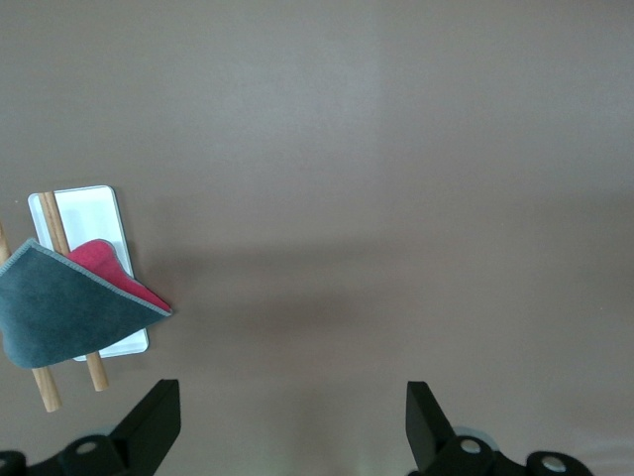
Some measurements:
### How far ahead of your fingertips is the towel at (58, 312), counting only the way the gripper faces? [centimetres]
Roughly 24.5 cm ahead of the tips.

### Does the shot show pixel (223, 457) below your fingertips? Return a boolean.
True.

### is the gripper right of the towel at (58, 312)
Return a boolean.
true

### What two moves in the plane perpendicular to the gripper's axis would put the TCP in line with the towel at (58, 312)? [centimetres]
Move the gripper 27.3 cm left and 3.6 cm down.

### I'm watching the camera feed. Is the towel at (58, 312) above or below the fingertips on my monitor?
The towel at (58, 312) appears above the fingertips in the picture.

